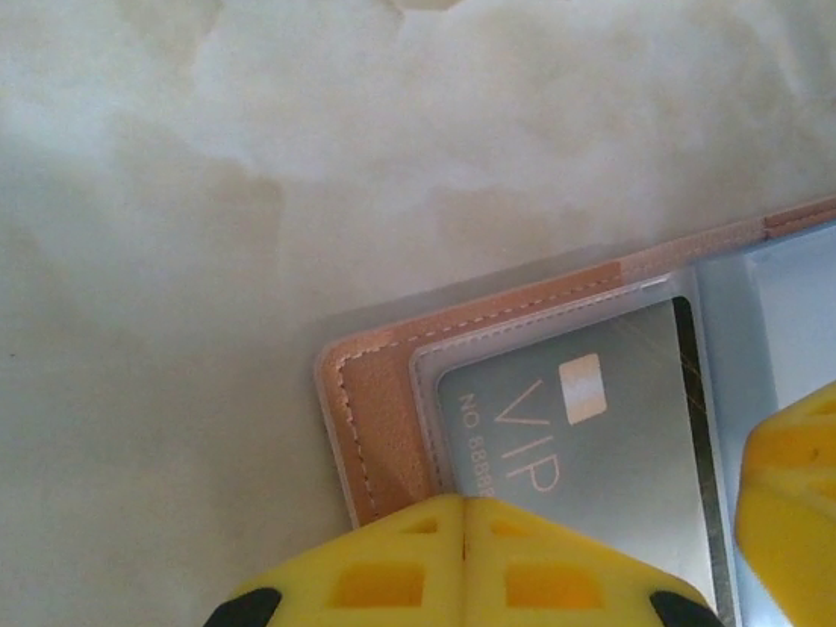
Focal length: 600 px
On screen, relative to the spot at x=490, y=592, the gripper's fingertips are higher.
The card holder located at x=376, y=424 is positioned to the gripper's left.
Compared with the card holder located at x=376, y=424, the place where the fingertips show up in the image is lower.
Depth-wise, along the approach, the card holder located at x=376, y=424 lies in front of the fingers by 0.5 cm.
